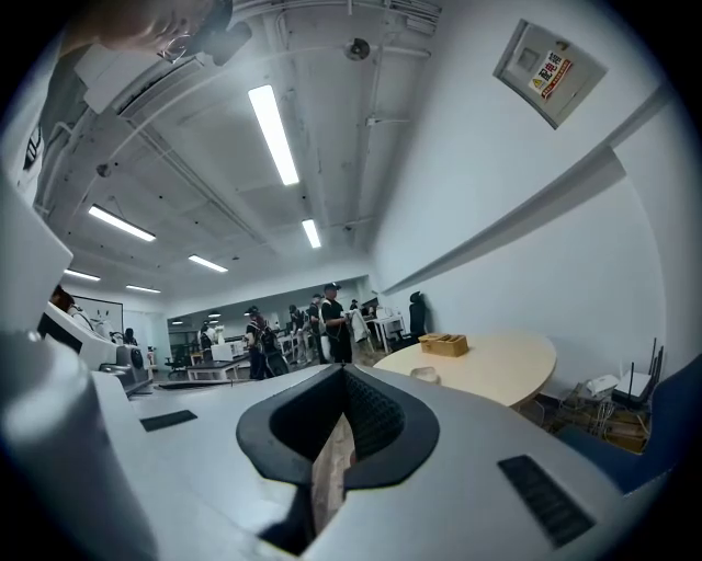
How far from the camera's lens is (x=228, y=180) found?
2009 millimetres

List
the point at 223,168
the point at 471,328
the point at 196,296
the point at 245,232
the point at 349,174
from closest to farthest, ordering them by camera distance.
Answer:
the point at 471,328 < the point at 223,168 < the point at 349,174 < the point at 245,232 < the point at 196,296

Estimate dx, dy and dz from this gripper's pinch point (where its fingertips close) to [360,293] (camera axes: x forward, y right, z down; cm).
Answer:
(528.5, 35.6, 36.2)

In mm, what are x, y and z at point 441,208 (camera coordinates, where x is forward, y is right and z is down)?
(1489, 936, -733)

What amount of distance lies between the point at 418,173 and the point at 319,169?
4.860 feet

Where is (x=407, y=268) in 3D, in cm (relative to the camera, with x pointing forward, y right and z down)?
(259.8, 93.7, -18.6)

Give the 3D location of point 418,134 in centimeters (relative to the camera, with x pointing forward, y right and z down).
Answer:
(137.7, 74.7, -159.2)

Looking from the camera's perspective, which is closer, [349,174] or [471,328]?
[471,328]

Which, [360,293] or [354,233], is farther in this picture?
[360,293]

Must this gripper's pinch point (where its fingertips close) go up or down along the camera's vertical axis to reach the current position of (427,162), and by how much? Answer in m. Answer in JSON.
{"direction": "up", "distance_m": 1.301}

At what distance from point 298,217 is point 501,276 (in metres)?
3.574

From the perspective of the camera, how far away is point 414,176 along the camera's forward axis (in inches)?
68.82

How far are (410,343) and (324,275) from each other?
10.022 ft

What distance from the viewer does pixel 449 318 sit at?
1.954 meters

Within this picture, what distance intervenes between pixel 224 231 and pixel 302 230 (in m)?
1.839

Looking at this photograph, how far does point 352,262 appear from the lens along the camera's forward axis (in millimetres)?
4762

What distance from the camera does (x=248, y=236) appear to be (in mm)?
3607

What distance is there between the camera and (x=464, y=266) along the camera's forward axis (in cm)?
153.9

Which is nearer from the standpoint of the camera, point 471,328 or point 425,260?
point 471,328

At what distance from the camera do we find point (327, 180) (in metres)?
2.522

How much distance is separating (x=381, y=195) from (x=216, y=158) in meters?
2.712

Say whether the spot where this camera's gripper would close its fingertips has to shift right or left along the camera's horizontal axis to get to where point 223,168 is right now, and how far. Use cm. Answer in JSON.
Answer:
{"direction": "left", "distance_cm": 181.5}

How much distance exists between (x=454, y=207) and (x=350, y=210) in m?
2.465

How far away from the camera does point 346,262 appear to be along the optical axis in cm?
474.3

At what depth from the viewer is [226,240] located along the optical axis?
11.529 feet

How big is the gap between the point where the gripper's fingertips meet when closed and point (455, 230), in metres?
1.713

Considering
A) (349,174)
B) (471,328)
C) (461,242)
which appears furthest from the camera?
(349,174)
